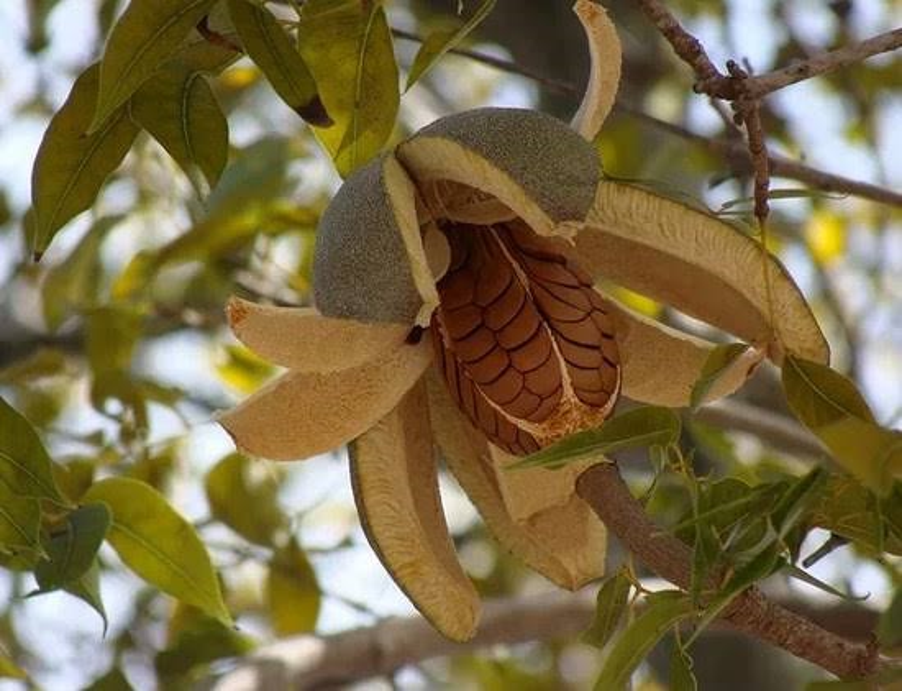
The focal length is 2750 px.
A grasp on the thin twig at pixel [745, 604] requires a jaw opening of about 1.7 centimetres.
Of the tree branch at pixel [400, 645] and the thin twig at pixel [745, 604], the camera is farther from the tree branch.
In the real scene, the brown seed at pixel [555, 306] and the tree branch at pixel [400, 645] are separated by 53.1 centimetres, point to point.
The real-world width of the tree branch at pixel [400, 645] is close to 2.8 centimetres.
